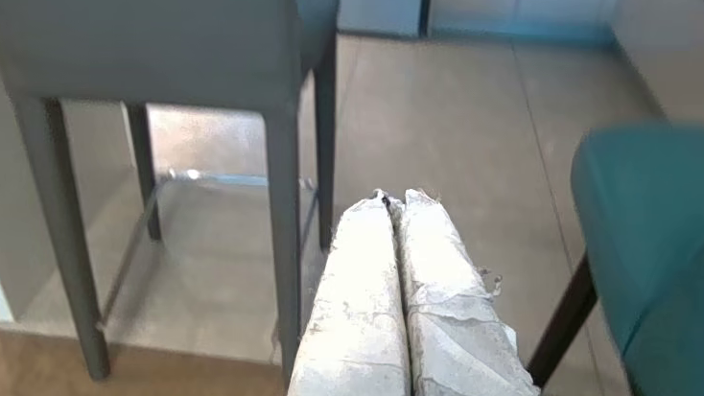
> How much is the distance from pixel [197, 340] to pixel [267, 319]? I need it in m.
0.14 m
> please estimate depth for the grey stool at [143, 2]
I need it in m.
0.72 m
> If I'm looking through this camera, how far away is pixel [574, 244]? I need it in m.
1.49 m
